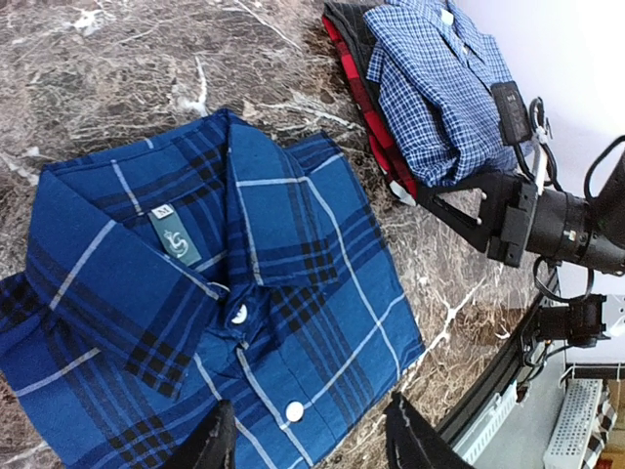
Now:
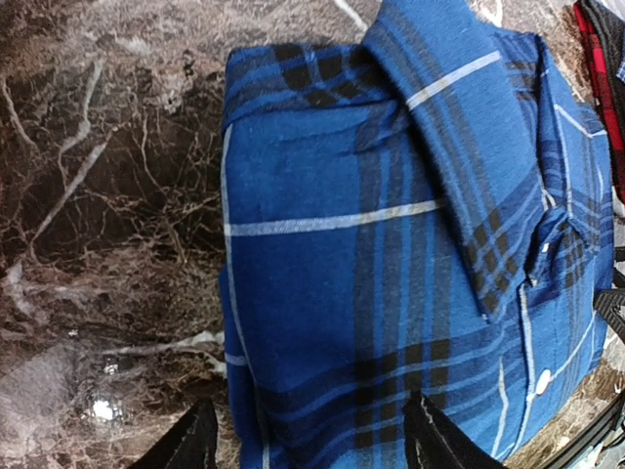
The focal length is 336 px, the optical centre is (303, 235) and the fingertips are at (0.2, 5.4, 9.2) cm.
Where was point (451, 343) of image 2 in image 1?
[158, 417]
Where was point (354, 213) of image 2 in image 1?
[57, 371]
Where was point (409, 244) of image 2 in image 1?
[98, 372]
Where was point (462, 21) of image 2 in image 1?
[74, 218]
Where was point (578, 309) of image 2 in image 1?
[323, 339]
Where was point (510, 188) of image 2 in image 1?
[152, 313]
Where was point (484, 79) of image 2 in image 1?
[101, 253]
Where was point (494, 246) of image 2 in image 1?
[156, 354]
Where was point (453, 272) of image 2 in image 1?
[134, 379]
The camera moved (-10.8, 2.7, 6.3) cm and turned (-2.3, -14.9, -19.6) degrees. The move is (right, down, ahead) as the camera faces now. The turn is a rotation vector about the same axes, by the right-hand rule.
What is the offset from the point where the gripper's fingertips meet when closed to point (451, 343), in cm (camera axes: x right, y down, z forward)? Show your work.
Match in image 1: (158, 417)
Lens distortion: too large to triangulate
Depth ≈ 9.9 cm
Right of the camera ≈ 4.9 cm
Down from the camera ≈ 3.5 cm
From the fingertips = (right, down, depth) - fingertips = (4.9, 3.5, 9.9) - (0.2, 5.4, 9.2) = (4.7, -1.9, 0.7) cm
Between the fingers? maybe
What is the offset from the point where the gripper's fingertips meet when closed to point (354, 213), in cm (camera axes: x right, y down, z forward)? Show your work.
Match in image 1: (57, 371)
Lens distortion: too large to triangulate
Depth ≈ 8.6 cm
Right of the camera = (x - centre x) · depth / focal length = (354 - 303) · 8.6 / 336 = 1.3 cm
Down from the camera = (y - centre y) · depth / focal length = (213 - 235) · 8.6 / 336 = -0.6 cm
From the fingertips = (right, down, depth) - fingertips = (1.3, -0.6, 8.6) - (0.2, 5.4, 9.2) = (1.1, -6.0, -0.6) cm
Between the fingers? no
